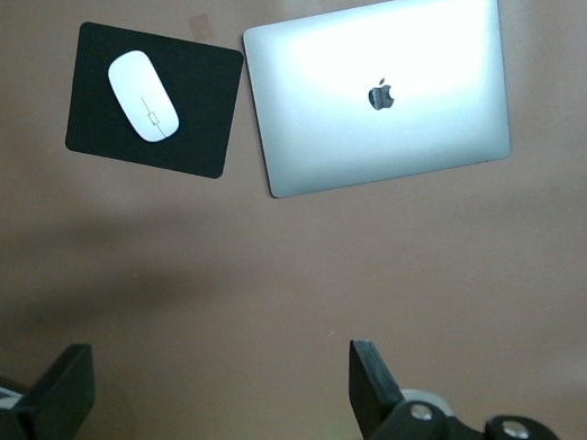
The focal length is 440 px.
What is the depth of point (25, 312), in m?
0.60
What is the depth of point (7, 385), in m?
0.62
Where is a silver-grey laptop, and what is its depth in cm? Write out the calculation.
Location: (388, 89)
Opposite edges: (257, 113), (502, 69)
Span in the image = sqrt((502 - 257)^2 + (113 - 69)^2) = 249 px
Actual span ≈ 29.9 cm
Depth = focal length * actual span / span in the image = 440 * 29.9 / 249 = 52.8 cm
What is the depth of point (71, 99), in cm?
55.1
